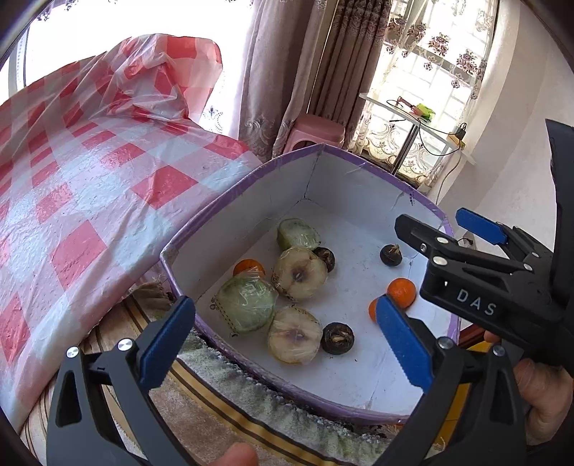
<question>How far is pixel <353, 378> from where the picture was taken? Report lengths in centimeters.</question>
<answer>20.9</answer>
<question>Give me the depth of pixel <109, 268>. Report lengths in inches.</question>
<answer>5.1</answer>
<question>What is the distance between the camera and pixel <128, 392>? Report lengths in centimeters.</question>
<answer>3.9</answer>
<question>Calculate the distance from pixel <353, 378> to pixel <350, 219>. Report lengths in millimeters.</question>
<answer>266</answer>
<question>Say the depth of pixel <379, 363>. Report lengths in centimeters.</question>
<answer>22.5</answer>
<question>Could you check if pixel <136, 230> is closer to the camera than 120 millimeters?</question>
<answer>no</answer>
